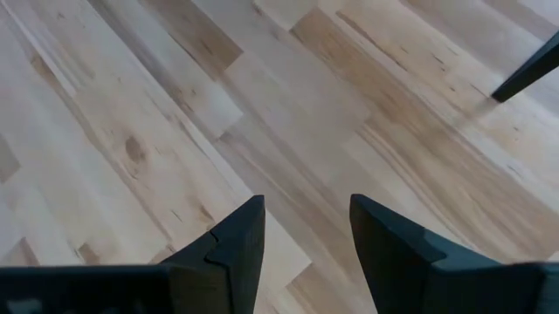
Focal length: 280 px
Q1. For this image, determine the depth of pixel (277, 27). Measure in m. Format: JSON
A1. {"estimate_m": 0.286}

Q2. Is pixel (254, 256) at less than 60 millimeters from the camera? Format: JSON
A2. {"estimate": false}

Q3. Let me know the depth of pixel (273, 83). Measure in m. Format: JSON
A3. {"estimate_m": 0.277}

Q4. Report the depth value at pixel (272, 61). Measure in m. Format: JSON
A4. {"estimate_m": 0.281}

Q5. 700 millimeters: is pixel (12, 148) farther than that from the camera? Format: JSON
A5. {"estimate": false}

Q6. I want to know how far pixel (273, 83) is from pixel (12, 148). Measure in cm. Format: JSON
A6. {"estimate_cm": 31.8}

